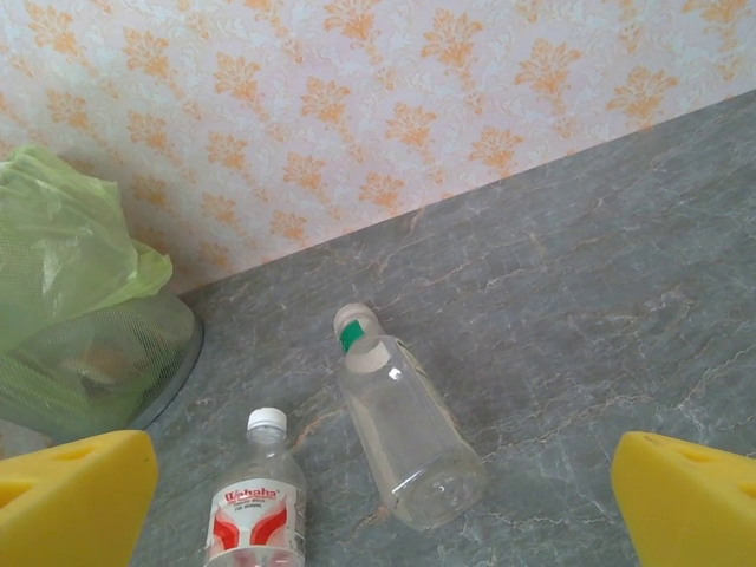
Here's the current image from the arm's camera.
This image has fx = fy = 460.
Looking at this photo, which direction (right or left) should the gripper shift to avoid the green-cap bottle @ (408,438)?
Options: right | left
left

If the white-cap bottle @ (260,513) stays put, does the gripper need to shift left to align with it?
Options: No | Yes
Yes

